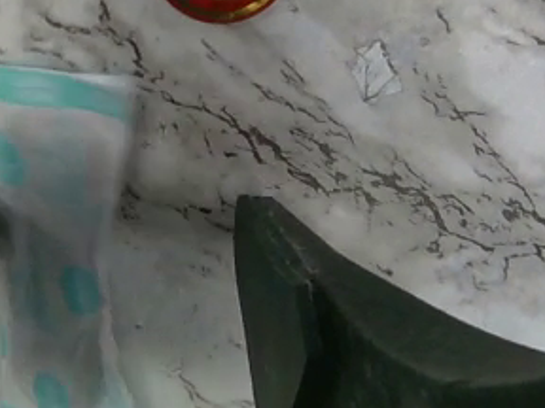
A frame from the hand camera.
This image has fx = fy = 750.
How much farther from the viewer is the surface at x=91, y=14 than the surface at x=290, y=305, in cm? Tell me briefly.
2.7 centimeters.

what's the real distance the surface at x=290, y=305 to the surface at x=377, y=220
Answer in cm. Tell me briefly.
They're about 6.0 centimeters apart.

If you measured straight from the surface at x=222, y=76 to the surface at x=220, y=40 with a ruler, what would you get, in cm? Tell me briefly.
Looks like 0.7 centimeters.

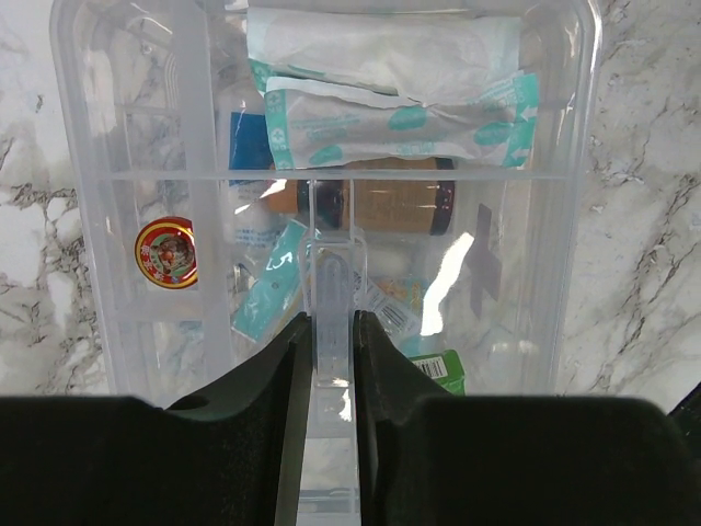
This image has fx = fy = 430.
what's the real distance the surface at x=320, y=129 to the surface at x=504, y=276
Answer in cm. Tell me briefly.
They're about 18.9 centimeters apart.

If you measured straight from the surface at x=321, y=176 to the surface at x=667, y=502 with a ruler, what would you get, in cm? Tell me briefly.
Looks like 13.0 centimeters.

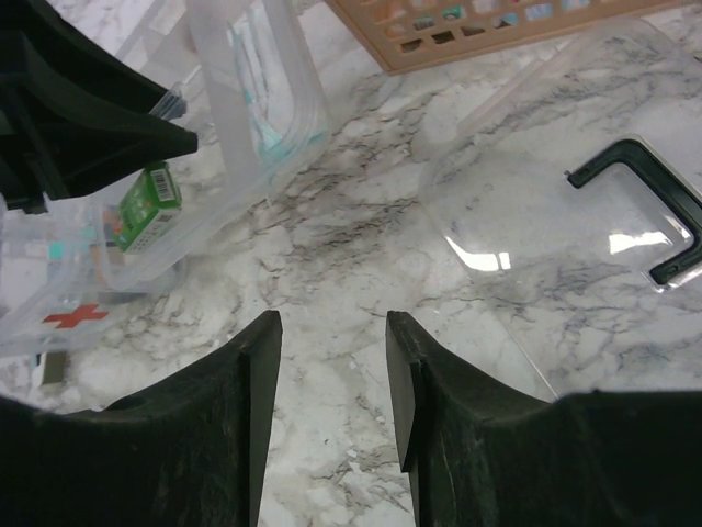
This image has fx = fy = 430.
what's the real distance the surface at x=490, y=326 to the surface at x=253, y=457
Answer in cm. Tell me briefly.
They're about 22.1 centimeters apart.

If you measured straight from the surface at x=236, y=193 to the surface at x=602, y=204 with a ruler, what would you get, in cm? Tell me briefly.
Looks like 21.8 centimeters.

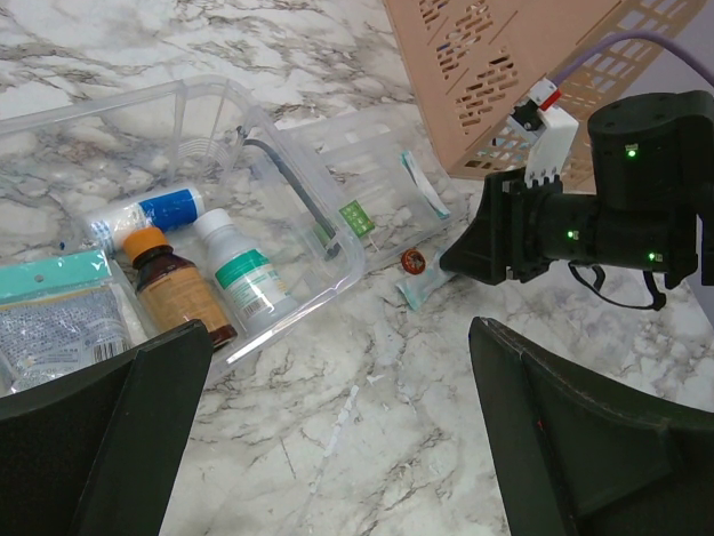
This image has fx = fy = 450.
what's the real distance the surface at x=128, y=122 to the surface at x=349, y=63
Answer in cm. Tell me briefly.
They're about 27.9 centimeters apart.

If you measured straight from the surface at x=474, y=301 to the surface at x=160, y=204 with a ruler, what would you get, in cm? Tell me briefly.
Looks like 32.2 centimeters.

